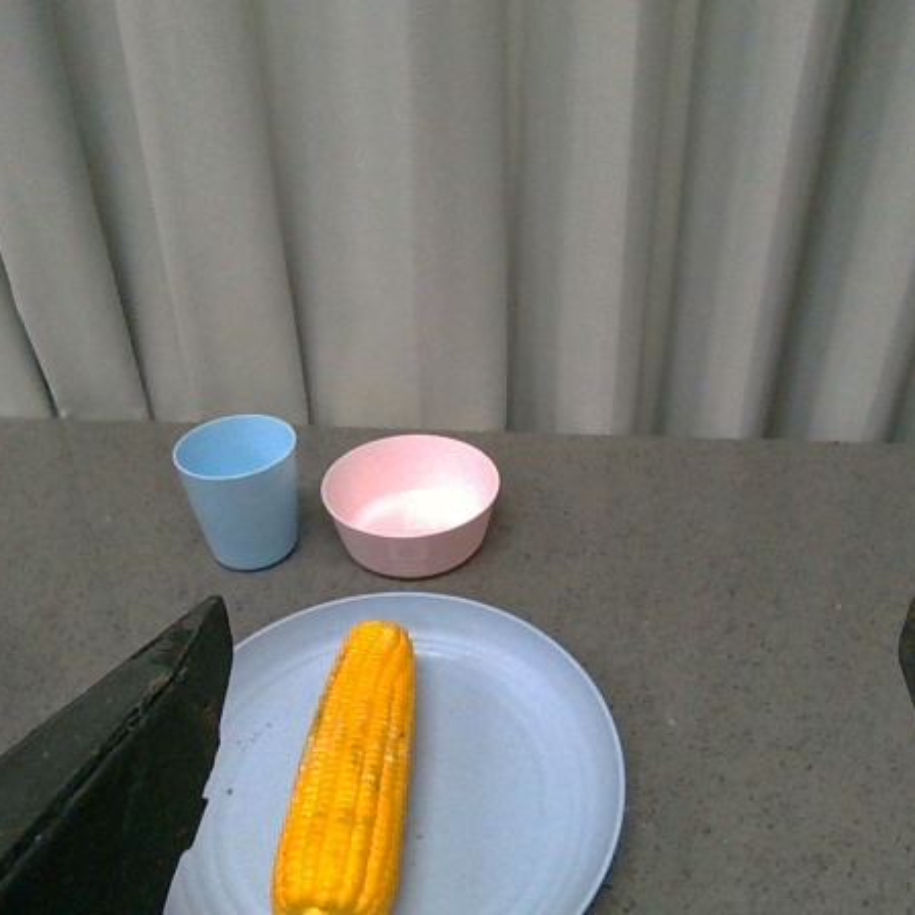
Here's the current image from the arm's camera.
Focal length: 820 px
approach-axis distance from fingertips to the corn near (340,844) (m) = 0.117
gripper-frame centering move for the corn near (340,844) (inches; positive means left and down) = [2.5, 8.9]
